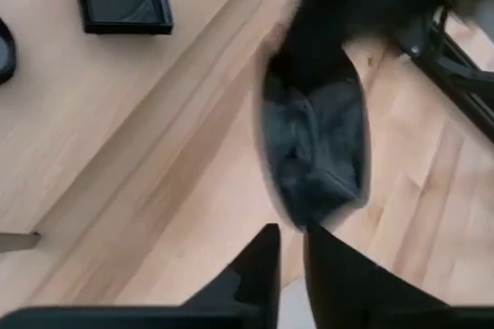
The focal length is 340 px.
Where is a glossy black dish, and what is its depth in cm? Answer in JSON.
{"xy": [129, 12], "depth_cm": 25.4}
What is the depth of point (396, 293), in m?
0.063
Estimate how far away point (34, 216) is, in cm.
21.5
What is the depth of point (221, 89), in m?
0.341
